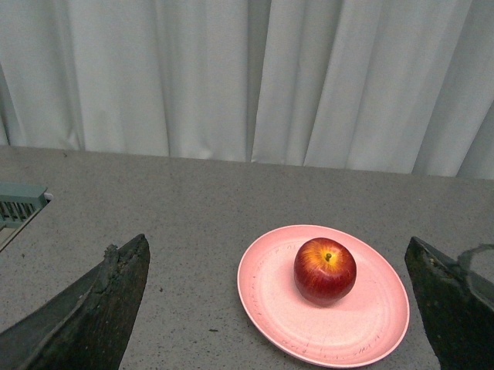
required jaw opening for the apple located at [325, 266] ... 0.080 m.
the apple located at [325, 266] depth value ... 0.378 m.
